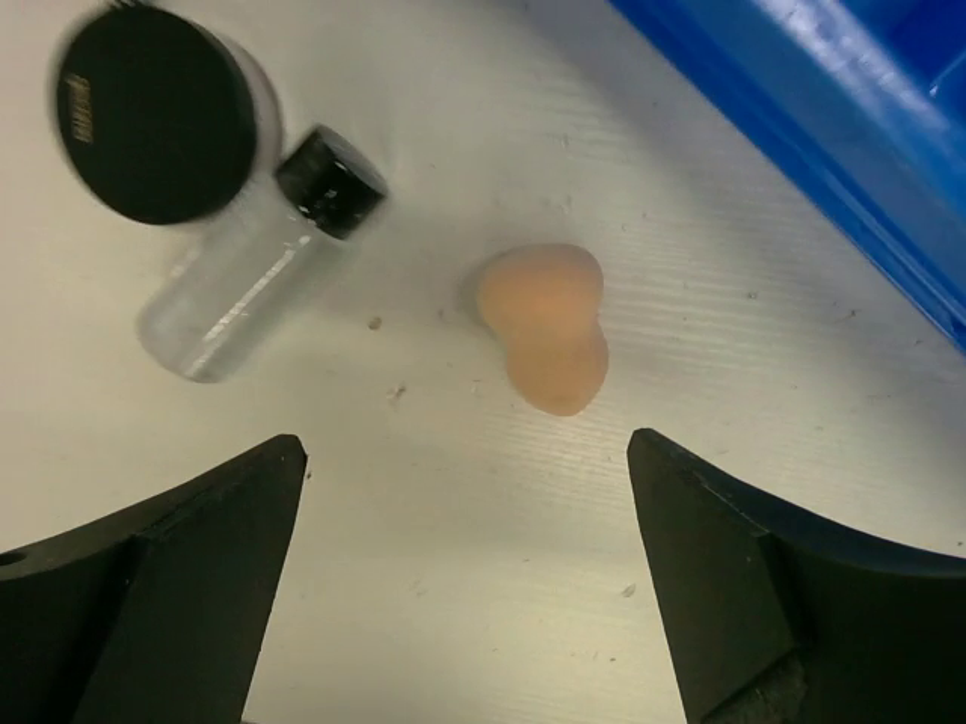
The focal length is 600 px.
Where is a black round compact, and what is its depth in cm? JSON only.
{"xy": [166, 112], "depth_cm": 17.5}
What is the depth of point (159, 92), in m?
0.174
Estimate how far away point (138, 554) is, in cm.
7.9
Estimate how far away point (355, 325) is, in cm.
21.7
